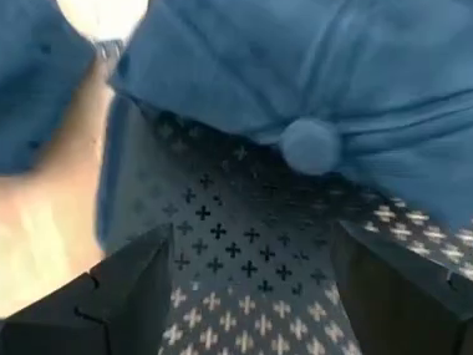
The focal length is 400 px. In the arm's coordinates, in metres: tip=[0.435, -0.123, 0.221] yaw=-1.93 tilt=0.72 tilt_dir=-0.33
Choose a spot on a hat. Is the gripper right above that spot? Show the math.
Hat: pixel (347, 71)
Where the gripper would land: (239, 269)
Gap right in the picture ≈ 0.027 m
Gap up in the picture ≈ 0.043 m
Picture right, in the arm's axes = (cos(yaw), sin(yaw)) = (cos(-1.93), sin(-1.93)) = (-0.352, -0.936)
Picture up, in the arm's axes = (-sin(yaw), cos(yaw)) = (0.936, -0.352)
Move = gap right × picture right + gap up × picture up = 0.027 × (-0.352, -0.936) + 0.043 × (0.936, -0.352) = (0.031, -0.040) m
Goal = tip + move = (0.435, -0.123) + (0.031, -0.040) = (0.466, -0.163) m
Length of the move = √(0.031² + (-0.040)²) = 0.051 m
Lined up (within 0.02 m)? 0.051 ≥ 0.02, so no
